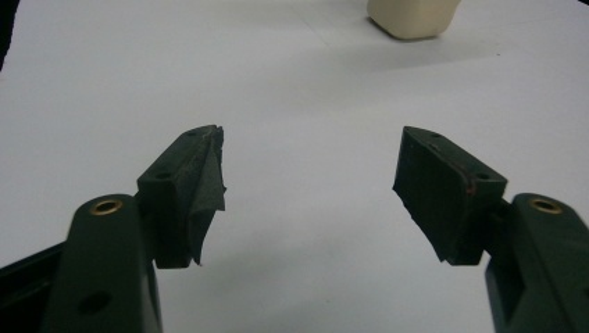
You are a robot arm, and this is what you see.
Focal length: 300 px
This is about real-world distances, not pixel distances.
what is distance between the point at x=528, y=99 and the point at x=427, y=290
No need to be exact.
About 248 mm.

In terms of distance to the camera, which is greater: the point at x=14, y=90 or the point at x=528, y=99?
The point at x=528, y=99.

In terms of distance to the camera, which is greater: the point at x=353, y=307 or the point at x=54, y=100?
The point at x=54, y=100.

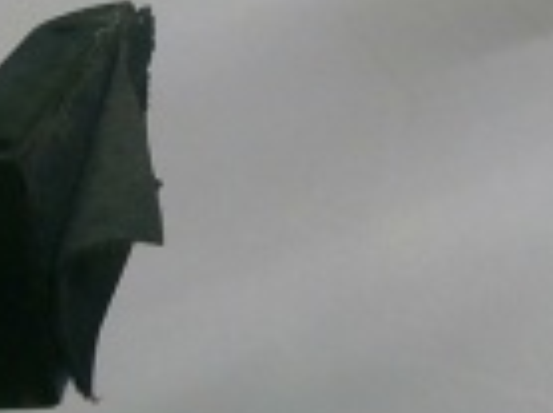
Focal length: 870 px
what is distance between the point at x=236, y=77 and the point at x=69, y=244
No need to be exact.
About 191 mm.

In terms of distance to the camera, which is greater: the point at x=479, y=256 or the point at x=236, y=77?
The point at x=236, y=77.

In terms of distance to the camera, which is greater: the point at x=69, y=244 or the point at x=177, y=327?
The point at x=177, y=327.

